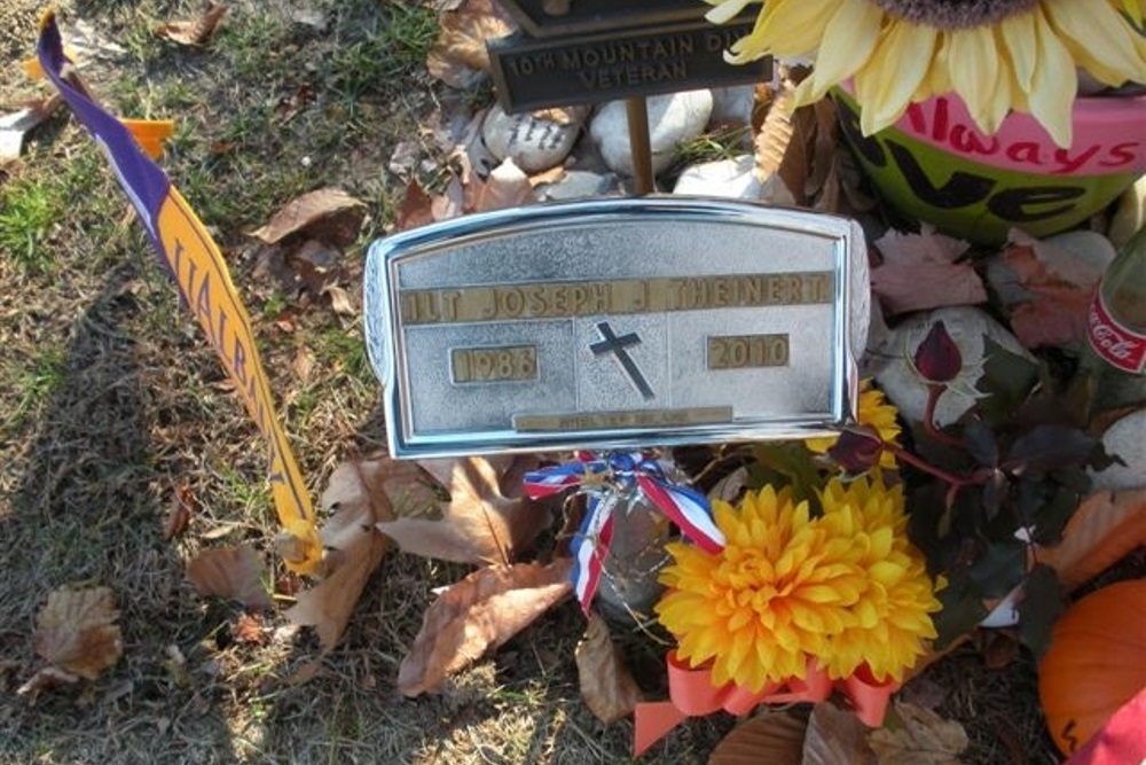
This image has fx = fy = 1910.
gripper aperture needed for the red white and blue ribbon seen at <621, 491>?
77 millimeters
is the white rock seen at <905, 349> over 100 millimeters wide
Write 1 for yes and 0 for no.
0
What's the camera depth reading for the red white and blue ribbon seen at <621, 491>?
792 millimeters
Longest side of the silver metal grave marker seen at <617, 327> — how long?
191 millimeters
